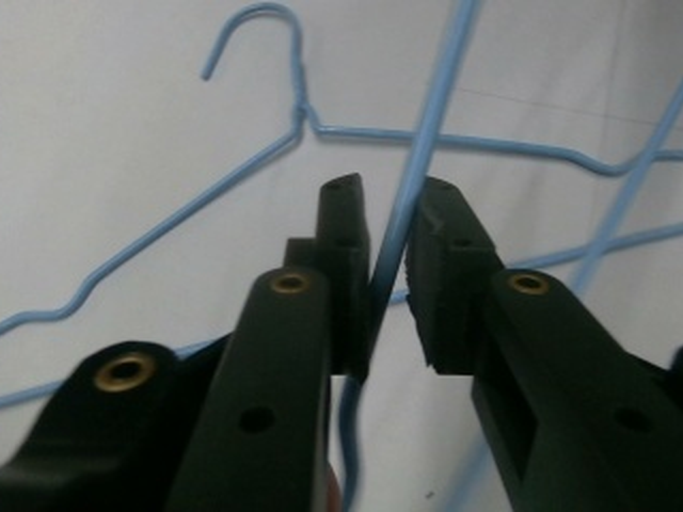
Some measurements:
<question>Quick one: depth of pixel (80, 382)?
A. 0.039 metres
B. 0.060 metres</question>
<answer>B</answer>
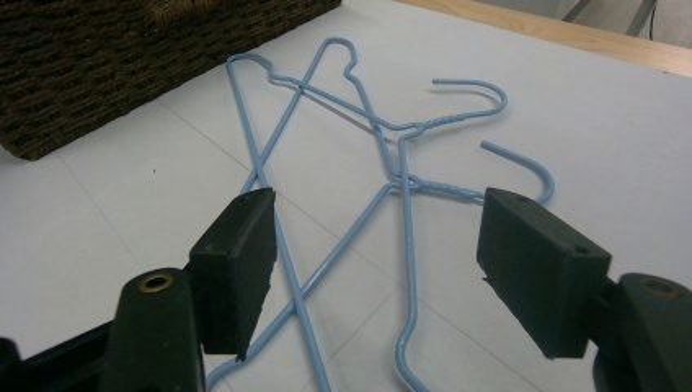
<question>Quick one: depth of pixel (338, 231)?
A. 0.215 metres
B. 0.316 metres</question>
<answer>A</answer>
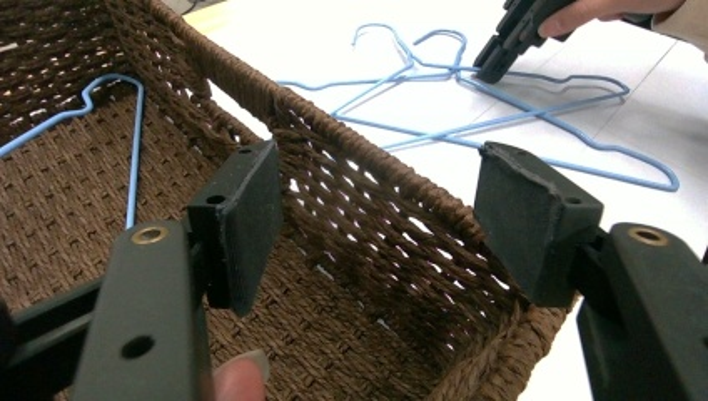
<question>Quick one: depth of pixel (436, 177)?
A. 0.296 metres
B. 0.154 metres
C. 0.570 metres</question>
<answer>A</answer>
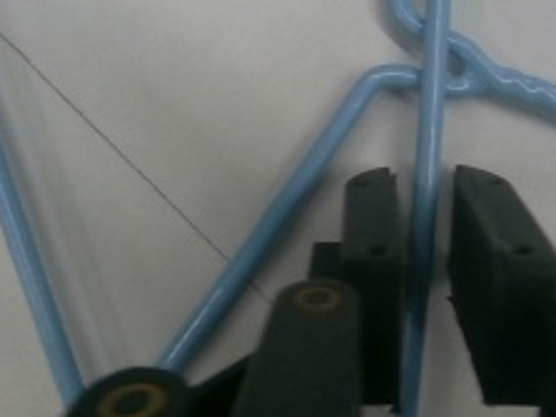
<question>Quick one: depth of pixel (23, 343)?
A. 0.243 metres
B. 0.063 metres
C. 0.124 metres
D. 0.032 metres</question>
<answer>C</answer>
